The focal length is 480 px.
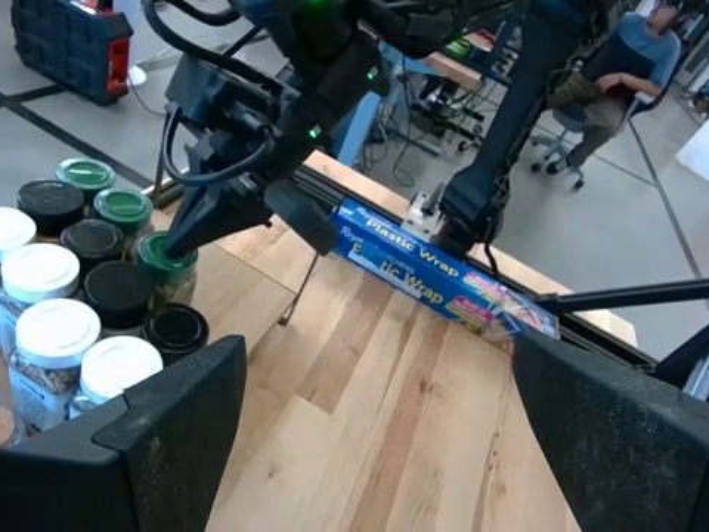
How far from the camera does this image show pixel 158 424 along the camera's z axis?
6.5cm

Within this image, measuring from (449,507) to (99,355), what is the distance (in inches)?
14.11

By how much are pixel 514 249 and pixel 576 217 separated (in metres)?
0.980

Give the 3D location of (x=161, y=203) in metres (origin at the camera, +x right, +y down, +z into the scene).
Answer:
(-0.253, -0.082, 0.615)

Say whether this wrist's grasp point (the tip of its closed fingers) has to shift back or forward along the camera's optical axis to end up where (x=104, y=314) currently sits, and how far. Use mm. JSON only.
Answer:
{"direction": "forward", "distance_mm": 190}

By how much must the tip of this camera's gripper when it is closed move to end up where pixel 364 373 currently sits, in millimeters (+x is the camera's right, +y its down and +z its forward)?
(6, 103, 442)

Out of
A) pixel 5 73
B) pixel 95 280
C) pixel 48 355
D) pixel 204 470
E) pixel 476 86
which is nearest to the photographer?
pixel 204 470

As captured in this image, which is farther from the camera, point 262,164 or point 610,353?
point 610,353

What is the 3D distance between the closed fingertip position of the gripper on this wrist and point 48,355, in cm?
24.2

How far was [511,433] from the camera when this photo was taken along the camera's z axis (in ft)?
1.872

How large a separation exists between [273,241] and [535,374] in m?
0.593

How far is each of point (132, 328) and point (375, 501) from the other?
0.900 ft

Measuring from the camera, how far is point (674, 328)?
2.644 m

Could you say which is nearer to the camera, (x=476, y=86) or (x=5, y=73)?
(x=476, y=86)

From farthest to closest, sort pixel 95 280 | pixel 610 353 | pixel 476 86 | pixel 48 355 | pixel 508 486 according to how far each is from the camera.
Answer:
pixel 476 86
pixel 610 353
pixel 508 486
pixel 95 280
pixel 48 355

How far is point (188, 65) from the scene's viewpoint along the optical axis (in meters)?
0.297

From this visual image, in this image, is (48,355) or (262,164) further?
(262,164)

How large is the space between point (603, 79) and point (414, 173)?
1382 millimetres

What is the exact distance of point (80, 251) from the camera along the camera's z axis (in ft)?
1.071

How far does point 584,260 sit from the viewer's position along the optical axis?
2.939 m

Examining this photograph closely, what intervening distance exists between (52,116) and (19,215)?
2.234 m

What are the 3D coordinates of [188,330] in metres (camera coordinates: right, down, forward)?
(-0.112, 0.043, 0.316)

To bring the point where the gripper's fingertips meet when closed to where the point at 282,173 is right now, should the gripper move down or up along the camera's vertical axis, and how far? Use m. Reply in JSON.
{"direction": "up", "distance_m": 0.086}

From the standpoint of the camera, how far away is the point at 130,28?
7.412ft

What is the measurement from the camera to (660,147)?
5478 mm

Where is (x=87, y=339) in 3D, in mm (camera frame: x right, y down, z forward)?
(-161, 44, 278)

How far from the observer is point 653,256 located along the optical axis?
337.1 cm
